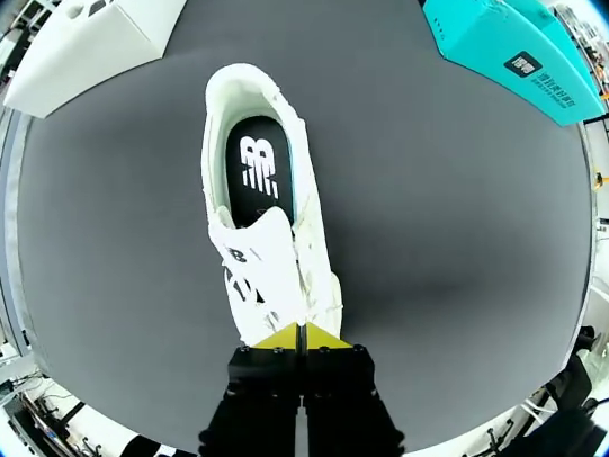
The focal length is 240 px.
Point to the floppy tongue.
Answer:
[254, 254]

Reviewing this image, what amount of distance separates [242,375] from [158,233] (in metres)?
0.23

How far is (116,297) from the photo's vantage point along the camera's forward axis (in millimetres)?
241

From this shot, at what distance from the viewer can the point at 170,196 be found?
0.24 metres

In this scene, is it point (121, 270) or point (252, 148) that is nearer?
point (252, 148)

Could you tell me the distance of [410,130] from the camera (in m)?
0.24

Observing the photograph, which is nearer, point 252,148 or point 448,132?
point 252,148

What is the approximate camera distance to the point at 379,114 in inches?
9.48

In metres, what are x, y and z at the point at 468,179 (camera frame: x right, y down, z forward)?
(0.211, -0.065, 0.246)

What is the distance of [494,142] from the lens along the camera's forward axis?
246 mm

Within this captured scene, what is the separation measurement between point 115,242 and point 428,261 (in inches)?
15.54

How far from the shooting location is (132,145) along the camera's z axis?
23.4 centimetres

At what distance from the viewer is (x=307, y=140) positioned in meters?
0.24

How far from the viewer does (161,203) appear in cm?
23.8

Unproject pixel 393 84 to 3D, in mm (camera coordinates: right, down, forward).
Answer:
(110, -179, 240)

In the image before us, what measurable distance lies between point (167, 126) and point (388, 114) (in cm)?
26.5

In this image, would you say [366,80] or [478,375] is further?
[478,375]

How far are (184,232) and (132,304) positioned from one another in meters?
0.14
